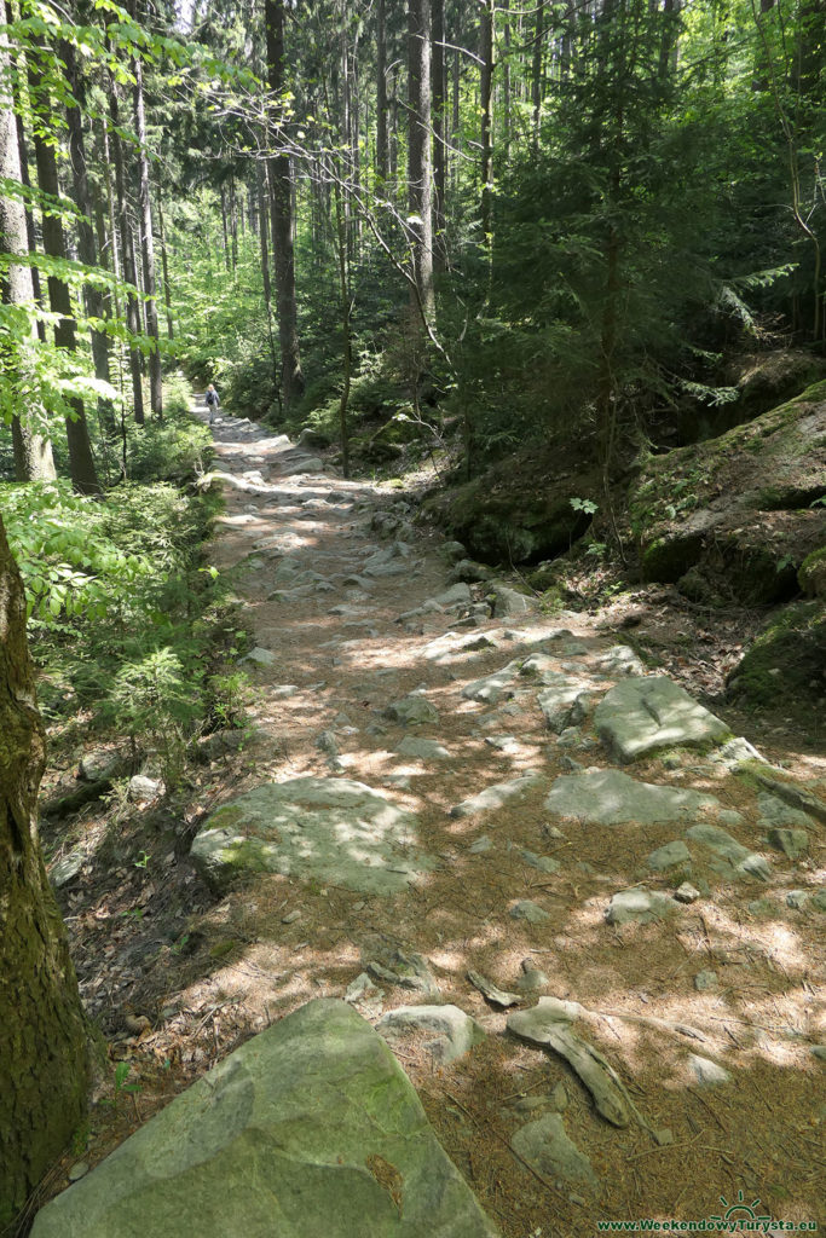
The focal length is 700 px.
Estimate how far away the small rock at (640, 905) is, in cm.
311.1
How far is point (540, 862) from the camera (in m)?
3.54
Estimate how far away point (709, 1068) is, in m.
2.27
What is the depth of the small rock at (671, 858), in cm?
339.8
